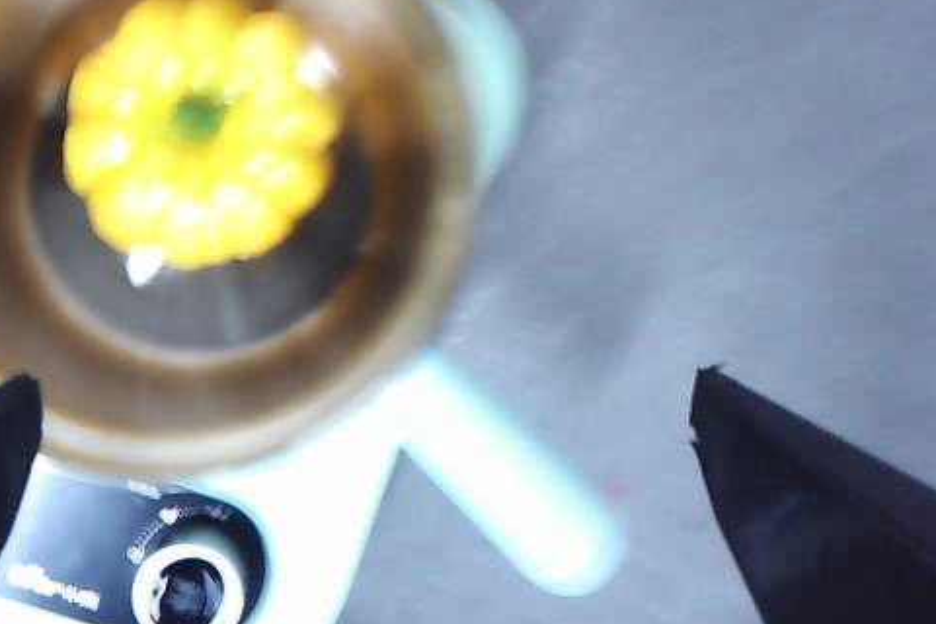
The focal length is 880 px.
depth of the steamer at (406, 289) ... 22.7 centimeters
claw tip to the yellow pumpkin at (199, 123) distance ... 14.2 centimeters
the steamer at (406, 289) L/R ... Right
